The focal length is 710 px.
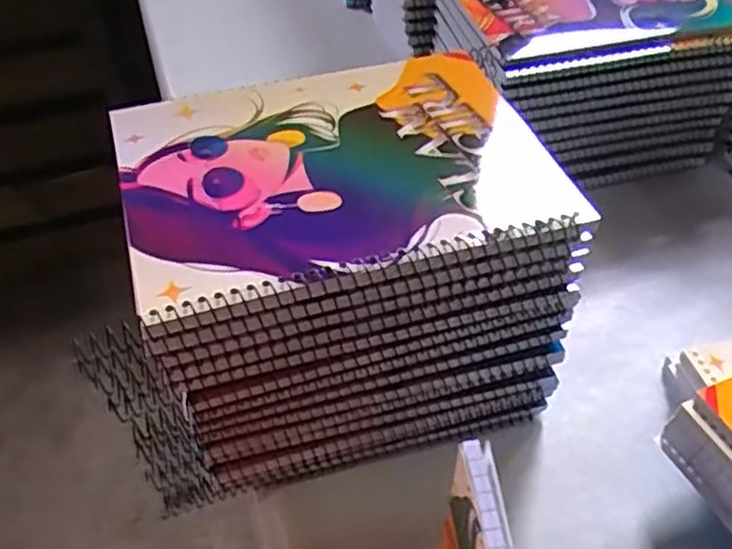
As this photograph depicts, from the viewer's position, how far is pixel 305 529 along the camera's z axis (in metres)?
0.382

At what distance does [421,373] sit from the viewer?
1.176ft

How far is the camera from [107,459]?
1.240 meters

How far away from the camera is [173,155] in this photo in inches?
13.20

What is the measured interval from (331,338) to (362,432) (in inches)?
3.40

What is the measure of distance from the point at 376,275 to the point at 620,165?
348 millimetres

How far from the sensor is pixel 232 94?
0.373 m

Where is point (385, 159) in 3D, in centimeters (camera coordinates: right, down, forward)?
(0.9, -5.4, 33.5)

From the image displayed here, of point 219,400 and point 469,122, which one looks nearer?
point 219,400

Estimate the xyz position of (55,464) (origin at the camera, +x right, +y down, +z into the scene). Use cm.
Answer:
(-54.1, 33.1, 123.3)

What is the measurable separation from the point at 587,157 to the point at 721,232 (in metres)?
0.115

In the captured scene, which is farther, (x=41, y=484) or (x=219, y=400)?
(x=41, y=484)

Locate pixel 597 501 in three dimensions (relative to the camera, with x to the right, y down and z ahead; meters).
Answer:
(0.128, 0.125, 0.391)

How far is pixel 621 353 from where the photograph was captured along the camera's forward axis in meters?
0.455

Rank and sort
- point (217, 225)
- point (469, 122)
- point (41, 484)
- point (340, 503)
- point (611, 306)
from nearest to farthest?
point (217, 225), point (469, 122), point (340, 503), point (611, 306), point (41, 484)

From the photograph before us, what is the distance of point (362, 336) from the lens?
32.0 cm

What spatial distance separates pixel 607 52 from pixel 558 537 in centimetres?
32.4

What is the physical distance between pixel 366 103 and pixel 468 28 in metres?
0.202

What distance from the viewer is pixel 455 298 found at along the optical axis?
319 millimetres

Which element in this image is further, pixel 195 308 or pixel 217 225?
pixel 217 225

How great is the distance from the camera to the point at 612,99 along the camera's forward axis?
521 millimetres

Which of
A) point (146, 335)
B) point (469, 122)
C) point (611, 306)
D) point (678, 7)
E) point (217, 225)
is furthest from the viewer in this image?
point (678, 7)

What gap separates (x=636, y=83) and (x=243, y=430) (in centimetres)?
37.5
